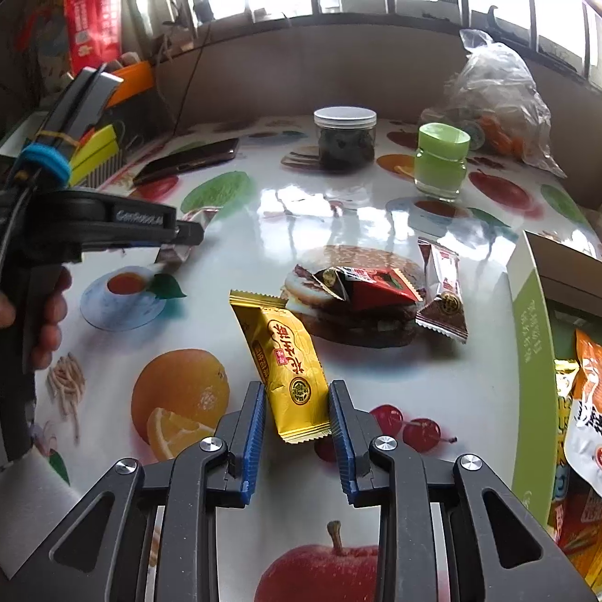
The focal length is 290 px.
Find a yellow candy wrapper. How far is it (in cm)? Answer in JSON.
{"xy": [280, 346], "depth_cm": 12.2}
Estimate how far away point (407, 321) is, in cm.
15.8
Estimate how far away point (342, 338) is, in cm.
15.8
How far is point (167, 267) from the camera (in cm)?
21.5
